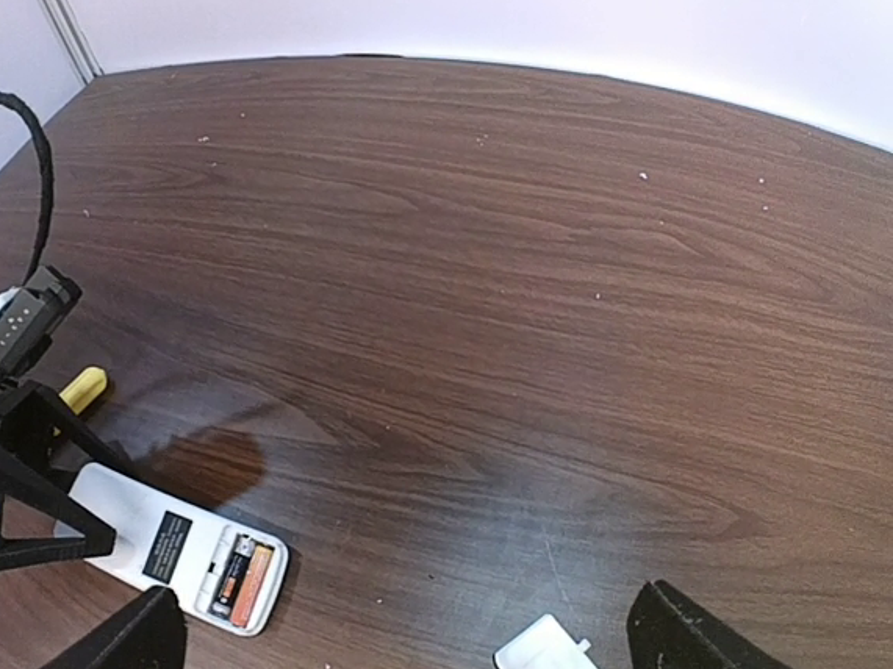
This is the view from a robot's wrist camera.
### Tell me the name of whichever is closer to the gripper's fingertips, the small white plastic chip @ <552, 668> or the yellow handle @ <83, 383>.
the small white plastic chip

### In the image, to move the batteries @ <243, 577> to the yellow handle @ <83, 383>, is the direction down or up?
up

### in the frame, does the small white plastic chip @ <552, 668> sit left or right of the batteries @ <243, 577>?
right

### Does the gripper overshoot the batteries @ <243, 577> with its fingertips when it advances 20 cm in its pointing direction? Reply YES or NO.
YES

